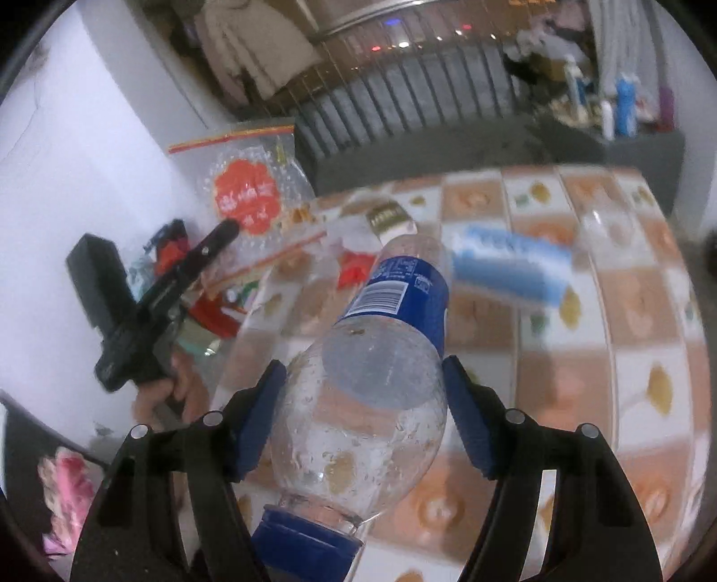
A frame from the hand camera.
[request] How far from the camera would you say the spot at pixel (x=249, y=101) is, in cm?
[reply] Roughly 131.9 cm.
[request] For this photo, is the red wrapper located at (x=352, y=269) or the spot at pixel (x=246, y=485) closer to the camera?
[reply] The spot at pixel (x=246, y=485).
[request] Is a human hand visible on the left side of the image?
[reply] Yes, a human hand is visible on the left side, holding a black device.
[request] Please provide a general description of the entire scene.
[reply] A clear plastic bottle with a blue cap and a blue label lies between the dark jaws of a gripper, above a table with a checked covering. A blue and white pack and a clear bag with a red design are also on or beside the table, while a hand holds another black device on the left. A metal railing and assorted household items can be seen in the background.
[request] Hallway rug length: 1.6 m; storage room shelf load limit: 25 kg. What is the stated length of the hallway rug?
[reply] The stated length of the hallway rug is 1.6 m.
[request] camera to the blue pack located at (x=511, y=264) distance pls
Answer in cm.
[reply] Roughly 22.1 cm.
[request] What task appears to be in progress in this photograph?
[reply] Grasping a plastic bottle.
